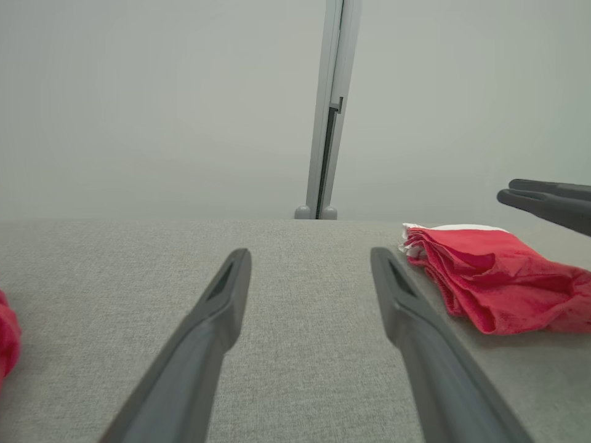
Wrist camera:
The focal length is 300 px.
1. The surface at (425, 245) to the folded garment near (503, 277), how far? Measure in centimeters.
7.5
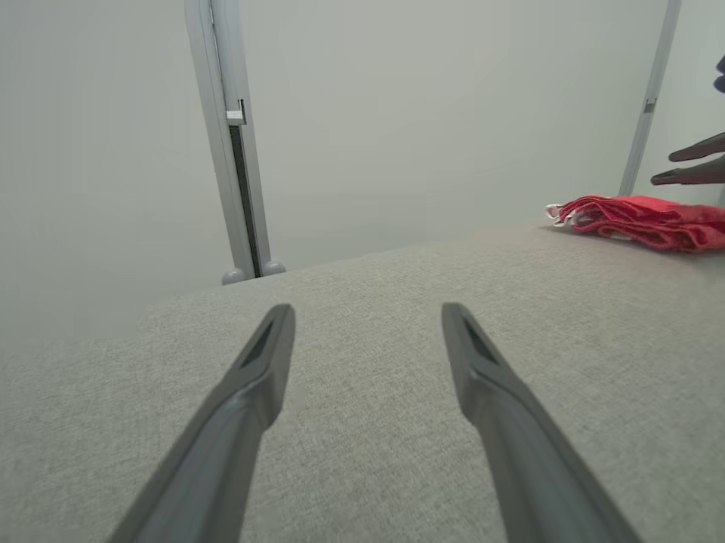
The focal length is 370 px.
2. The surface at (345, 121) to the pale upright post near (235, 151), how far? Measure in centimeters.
18.8
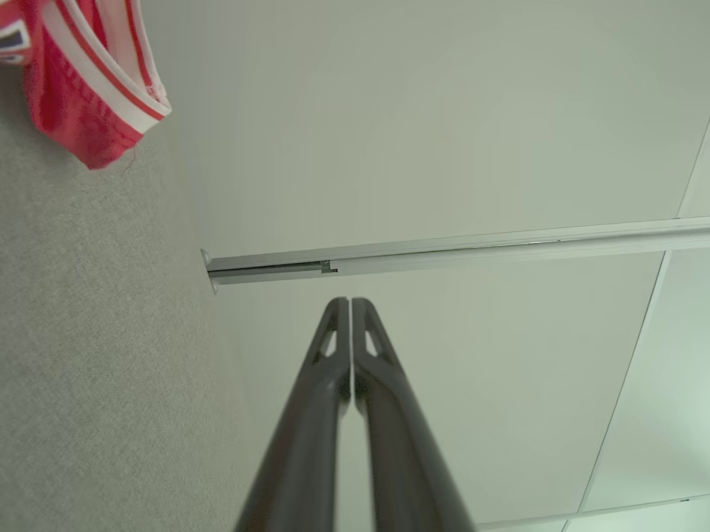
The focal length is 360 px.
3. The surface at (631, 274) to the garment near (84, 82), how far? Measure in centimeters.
101.8
